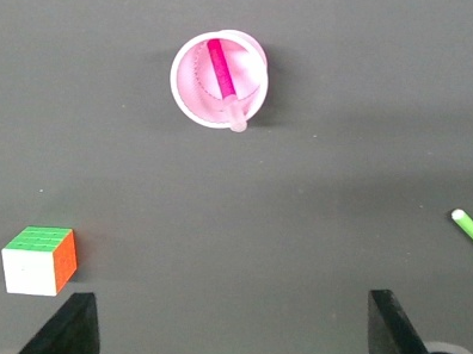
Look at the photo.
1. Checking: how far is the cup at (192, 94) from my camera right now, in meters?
0.479 m.
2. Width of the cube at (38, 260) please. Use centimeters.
8.7 cm.
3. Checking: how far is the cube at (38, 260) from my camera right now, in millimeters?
542 mm.
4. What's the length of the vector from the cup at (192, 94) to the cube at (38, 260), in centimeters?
27.6 cm.
